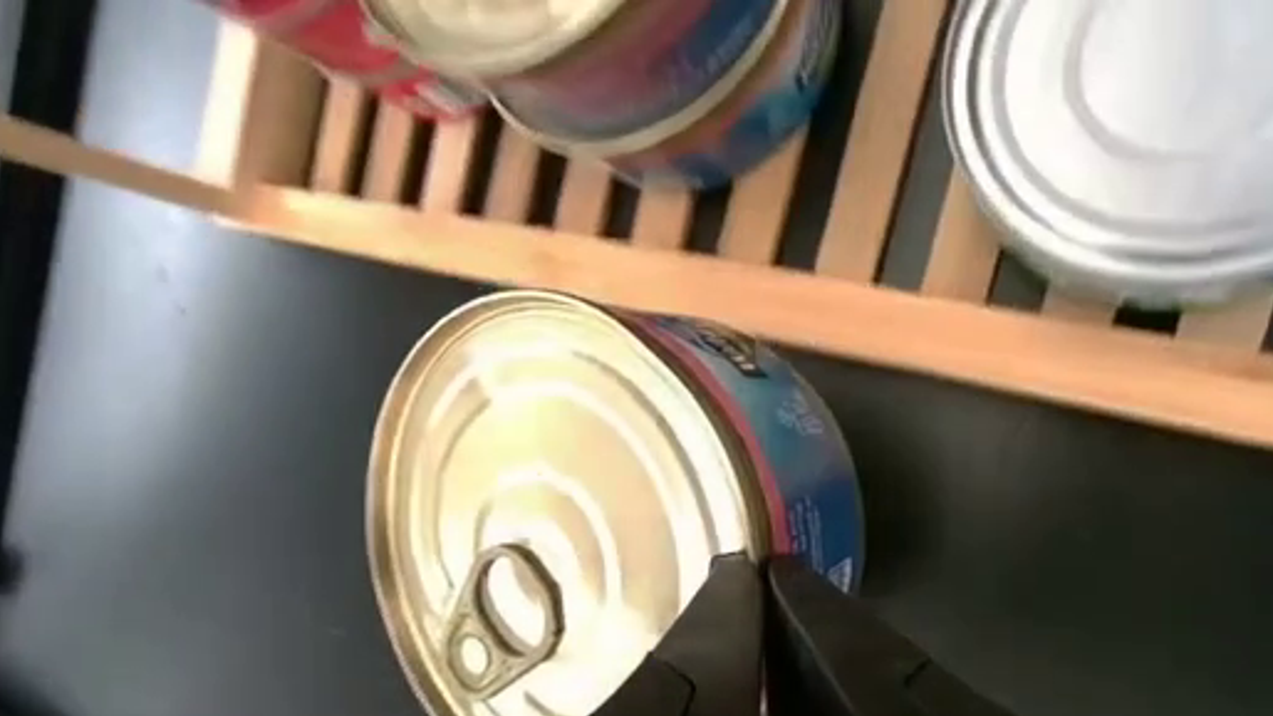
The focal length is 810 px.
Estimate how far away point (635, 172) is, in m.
0.198
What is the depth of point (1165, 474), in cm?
17.0
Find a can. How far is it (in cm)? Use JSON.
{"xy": [610, 447], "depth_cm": 11.7}
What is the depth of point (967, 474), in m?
0.186
